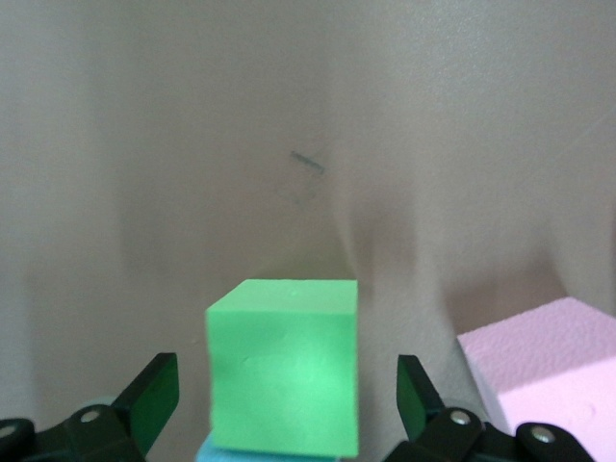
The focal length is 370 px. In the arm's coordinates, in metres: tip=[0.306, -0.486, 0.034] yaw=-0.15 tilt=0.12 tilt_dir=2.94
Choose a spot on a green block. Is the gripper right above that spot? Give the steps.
Green block: at (284, 366)
Going straight down, the gripper lands at: (287, 376)
Error right in the picture ~ 0.001 m
Error up in the picture ~ 0.011 m
Picture right, in the arm's axes = (cos(yaw), sin(yaw)) = (cos(-0.15), sin(-0.15)) = (0.989, -0.149)
Picture up, in the arm's axes = (-sin(yaw), cos(yaw)) = (0.149, 0.989)
Move = error right * picture right + error up * picture up = 0.001 * (0.989, -0.149) + 0.011 * (0.149, 0.989) = (0.003, 0.011) m
Goal = tip + move = (0.306, -0.486) + (0.003, 0.011) = (0.309, -0.475) m
Distance to move = sqrt(0.003**2 + 0.011**2) = 0.011 m
Lined up (within 0.02 m)? 0.011 < 0.02, so yes
